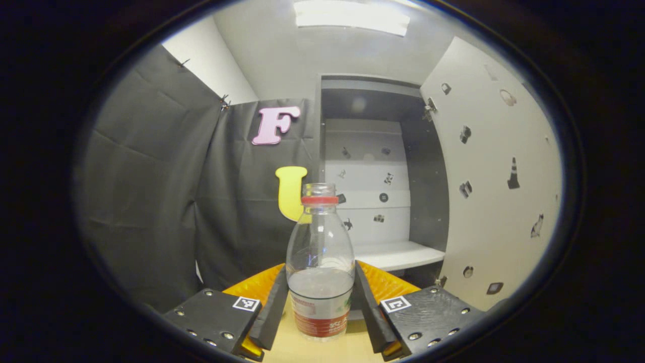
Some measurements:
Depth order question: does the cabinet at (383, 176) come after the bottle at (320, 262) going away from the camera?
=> yep
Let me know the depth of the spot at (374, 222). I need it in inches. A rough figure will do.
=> That's 22 in.
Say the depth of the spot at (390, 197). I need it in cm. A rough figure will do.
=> Roughly 58 cm from the viewpoint.
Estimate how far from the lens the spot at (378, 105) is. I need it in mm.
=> The depth is 519 mm.
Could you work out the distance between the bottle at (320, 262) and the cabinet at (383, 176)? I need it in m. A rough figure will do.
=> 0.57 m or so.
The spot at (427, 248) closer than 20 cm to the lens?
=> nope
